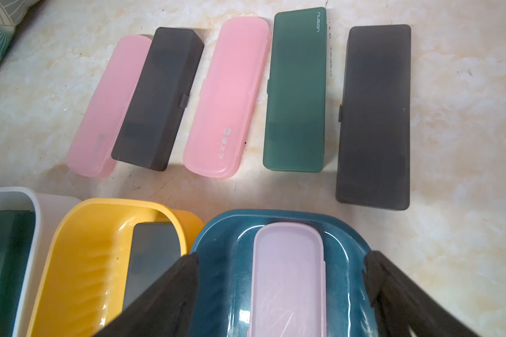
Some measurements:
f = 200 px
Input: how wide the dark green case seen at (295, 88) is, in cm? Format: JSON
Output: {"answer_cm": 7.4}
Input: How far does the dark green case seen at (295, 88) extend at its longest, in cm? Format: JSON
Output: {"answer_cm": 20.5}
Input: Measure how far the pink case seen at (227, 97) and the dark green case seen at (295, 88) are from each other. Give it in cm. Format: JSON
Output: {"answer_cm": 9.4}
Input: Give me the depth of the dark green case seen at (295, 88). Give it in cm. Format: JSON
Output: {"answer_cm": 25.0}
